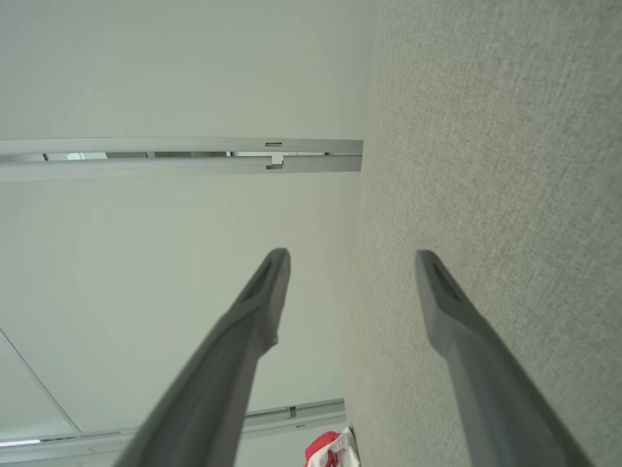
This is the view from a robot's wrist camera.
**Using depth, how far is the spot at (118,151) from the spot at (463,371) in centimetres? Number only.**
75.3

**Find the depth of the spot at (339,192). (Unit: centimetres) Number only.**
76.4

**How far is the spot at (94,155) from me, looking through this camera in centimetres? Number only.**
65.7

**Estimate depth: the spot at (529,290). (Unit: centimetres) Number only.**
13.1

